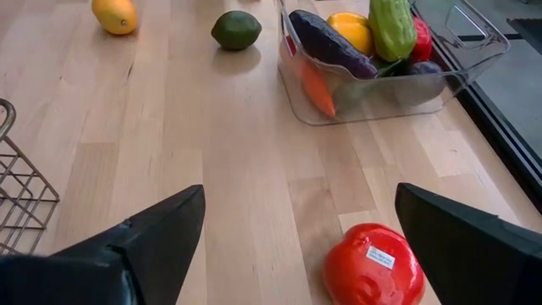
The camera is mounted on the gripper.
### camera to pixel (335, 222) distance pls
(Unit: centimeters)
about 29.1 centimeters

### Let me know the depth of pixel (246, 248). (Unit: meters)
about 0.268 meters

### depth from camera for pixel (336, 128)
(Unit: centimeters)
about 36.4 centimeters

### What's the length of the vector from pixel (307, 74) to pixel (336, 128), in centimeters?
about 8.9 centimeters

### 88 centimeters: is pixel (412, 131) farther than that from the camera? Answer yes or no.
no

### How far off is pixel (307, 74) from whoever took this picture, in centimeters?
about 31.2 centimeters

